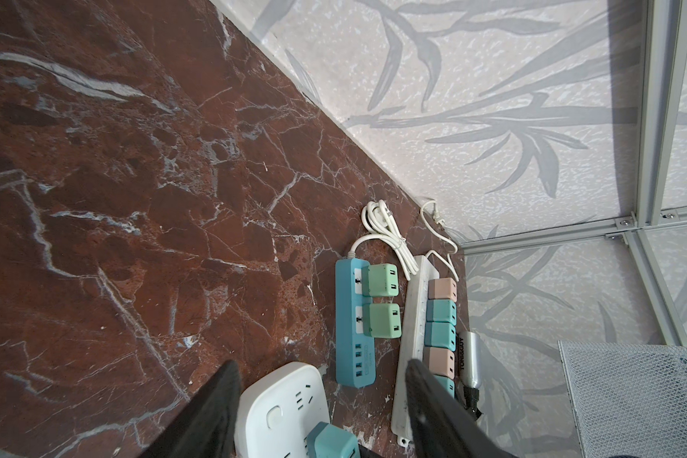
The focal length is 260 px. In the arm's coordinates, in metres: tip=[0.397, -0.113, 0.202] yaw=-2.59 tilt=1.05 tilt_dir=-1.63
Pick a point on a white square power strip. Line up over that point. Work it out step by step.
White square power strip: pixel (282, 406)
Where the gripper would land: (163, 345)
Offset right in the picture ≈ 0.107 m
Offset up in the picture ≈ -0.057 m
Picture right, in the arm's axes = (cos(yaw), sin(yaw)) = (cos(-2.59), sin(-2.59)) = (-0.852, -0.524)
Picture up, in the arm's axes = (-sin(yaw), cos(yaw)) = (0.524, -0.852)
Move = offset right × picture right + offset up × picture up = 0.107 × (-0.852, -0.524) + (-0.057) × (0.524, -0.852) = (-0.121, -0.008) m
Target = tip + move = (0.397, -0.113) + (-0.121, -0.008) = (0.276, -0.121) m
Length of the move = √((-0.121)² + (-0.008)²) = 0.121 m
Already lined up (within 0.02 m)? 0.121 ≥ 0.02, so no
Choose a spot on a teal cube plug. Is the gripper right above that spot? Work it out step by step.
Teal cube plug: pixel (381, 274)
Where the gripper would land: (163, 345)
Offset right in the picture ≈ 0.235 m
Offset up in the picture ≈ 0.075 m
Picture right, in the arm's axes = (cos(yaw), sin(yaw)) = (cos(-2.59), sin(-2.59)) = (-0.852, -0.524)
Picture up, in the arm's axes = (-sin(yaw), cos(yaw)) = (0.524, -0.852)
Move = offset right × picture right + offset up × picture up = 0.235 × (-0.852, -0.524) + 0.075 × (0.524, -0.852) = (-0.161, -0.187) m
Target = tip + move = (0.397, -0.113) + (-0.161, -0.187) = (0.236, -0.300) m
Length of the move = √((-0.161)² + (-0.187)²) = 0.247 m
Lined up (within 0.02 m)? 0.247 ≥ 0.02, so no
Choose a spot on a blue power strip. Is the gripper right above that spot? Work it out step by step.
Blue power strip: pixel (356, 345)
Where the gripper would land: (163, 345)
Offset right in the picture ≈ 0.228 m
Offset up in the picture ≈ -0.012 m
Picture right, in the arm's axes = (cos(yaw), sin(yaw)) = (cos(-2.59), sin(-2.59)) = (-0.852, -0.524)
Picture up, in the arm's axes = (-sin(yaw), cos(yaw)) = (0.524, -0.852)
Move = offset right × picture right + offset up × picture up = 0.228 × (-0.852, -0.524) + (-0.012) × (0.524, -0.852) = (-0.201, -0.109) m
Target = tip + move = (0.397, -0.113) + (-0.201, -0.109) = (0.196, -0.222) m
Length of the move = √((-0.201)² + (-0.109)²) = 0.229 m
Lined up (within 0.02 m)? 0.229 ≥ 0.02, so no
